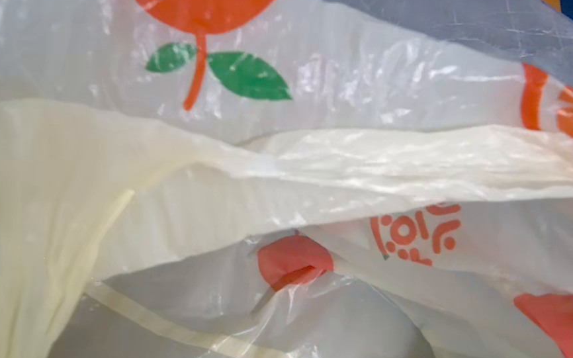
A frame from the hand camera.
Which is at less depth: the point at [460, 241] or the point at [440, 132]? The point at [440, 132] sits closer.
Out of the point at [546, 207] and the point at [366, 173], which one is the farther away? The point at [546, 207] lies farther out.
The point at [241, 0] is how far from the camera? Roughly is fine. About 11 centimeters.
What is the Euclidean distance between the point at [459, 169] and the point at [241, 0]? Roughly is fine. I'd say 7 centimeters.
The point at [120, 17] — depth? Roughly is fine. Around 11 centimeters.
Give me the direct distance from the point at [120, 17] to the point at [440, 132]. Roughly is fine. Roughly 8 centimeters.
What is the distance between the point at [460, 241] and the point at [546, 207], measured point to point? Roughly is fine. approx 3 centimeters
